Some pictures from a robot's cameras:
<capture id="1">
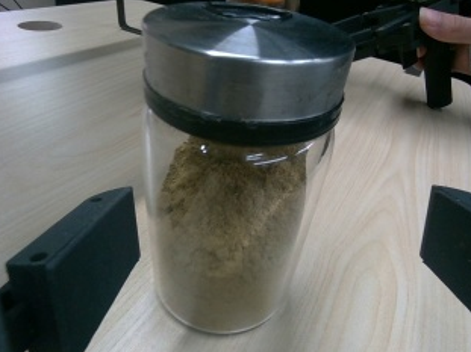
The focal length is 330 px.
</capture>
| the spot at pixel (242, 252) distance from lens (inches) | 5.3 |
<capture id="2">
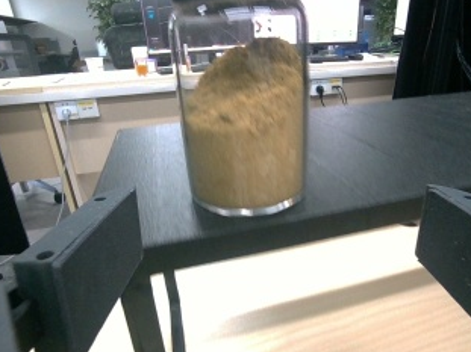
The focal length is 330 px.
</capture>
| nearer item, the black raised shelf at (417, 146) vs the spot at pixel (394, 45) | black raised shelf at (417, 146) |
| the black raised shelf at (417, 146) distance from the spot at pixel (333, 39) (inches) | 68.8 |
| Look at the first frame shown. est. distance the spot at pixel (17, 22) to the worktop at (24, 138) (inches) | 14.8 |
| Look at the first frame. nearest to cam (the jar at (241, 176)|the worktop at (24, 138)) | jar |
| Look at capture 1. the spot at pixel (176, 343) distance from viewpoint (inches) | 6.5 |
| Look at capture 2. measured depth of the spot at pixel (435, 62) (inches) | 53.6 |
